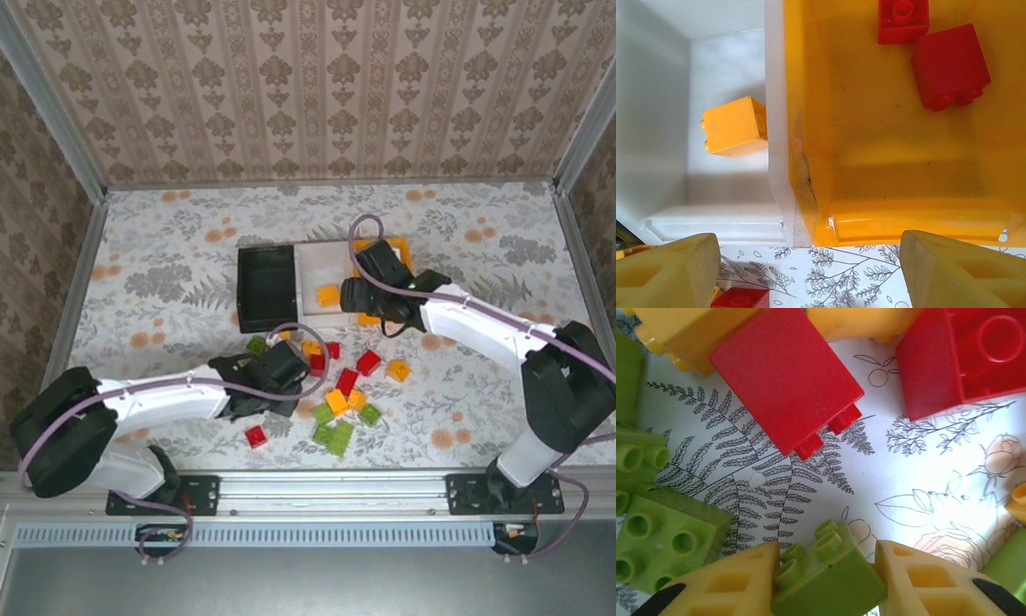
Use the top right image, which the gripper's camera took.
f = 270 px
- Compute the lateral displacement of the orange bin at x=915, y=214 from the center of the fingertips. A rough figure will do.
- Looks like 57 mm to the right.
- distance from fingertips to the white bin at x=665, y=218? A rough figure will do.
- Looks like 124 mm.
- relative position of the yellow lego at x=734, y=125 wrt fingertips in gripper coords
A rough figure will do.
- You'd move 50 mm to the left, 3 mm up and 102 mm forward.
